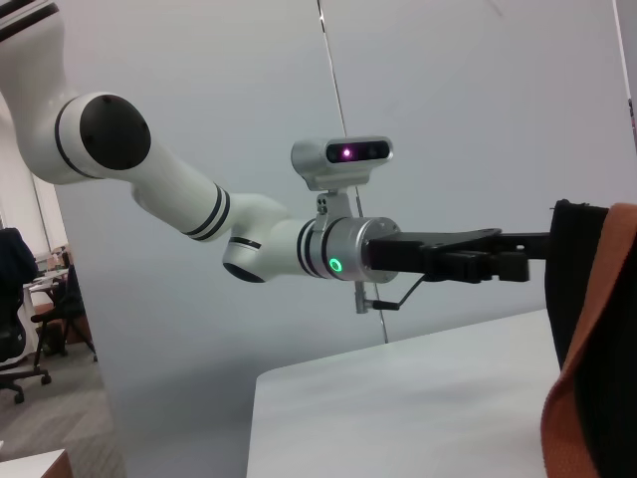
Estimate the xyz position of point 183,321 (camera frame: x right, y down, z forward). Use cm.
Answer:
(-19.9, 11.4, 85.0)

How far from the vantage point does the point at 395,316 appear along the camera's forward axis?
873mm

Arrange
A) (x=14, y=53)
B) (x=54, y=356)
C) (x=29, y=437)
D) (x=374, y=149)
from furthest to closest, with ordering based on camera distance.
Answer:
(x=54, y=356)
(x=29, y=437)
(x=374, y=149)
(x=14, y=53)

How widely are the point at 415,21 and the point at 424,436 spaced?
563 mm

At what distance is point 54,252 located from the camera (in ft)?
14.195

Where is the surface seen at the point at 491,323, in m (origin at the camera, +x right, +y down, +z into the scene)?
(0.237, 0.118, 0.864)

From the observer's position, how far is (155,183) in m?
0.534

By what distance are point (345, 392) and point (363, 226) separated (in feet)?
0.821

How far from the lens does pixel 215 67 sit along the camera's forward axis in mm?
824

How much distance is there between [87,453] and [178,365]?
5.627ft

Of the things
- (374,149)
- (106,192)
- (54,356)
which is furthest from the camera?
(54,356)

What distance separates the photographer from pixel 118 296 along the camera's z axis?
84.2 centimetres

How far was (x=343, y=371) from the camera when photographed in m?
0.773

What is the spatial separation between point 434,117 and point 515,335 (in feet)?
1.042

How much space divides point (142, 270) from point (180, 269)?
5.1 cm

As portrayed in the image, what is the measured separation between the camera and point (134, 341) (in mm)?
848

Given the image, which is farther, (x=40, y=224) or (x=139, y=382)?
(x=40, y=224)

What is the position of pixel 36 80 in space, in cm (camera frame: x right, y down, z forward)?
(-22.4, -12.5, 47.3)

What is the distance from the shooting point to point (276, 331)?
86.1 centimetres

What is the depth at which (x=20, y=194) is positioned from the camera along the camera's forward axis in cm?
430.5

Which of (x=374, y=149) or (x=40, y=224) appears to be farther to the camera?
(x=40, y=224)

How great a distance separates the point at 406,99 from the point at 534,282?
32.6 centimetres

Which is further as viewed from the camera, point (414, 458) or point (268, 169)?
point (268, 169)
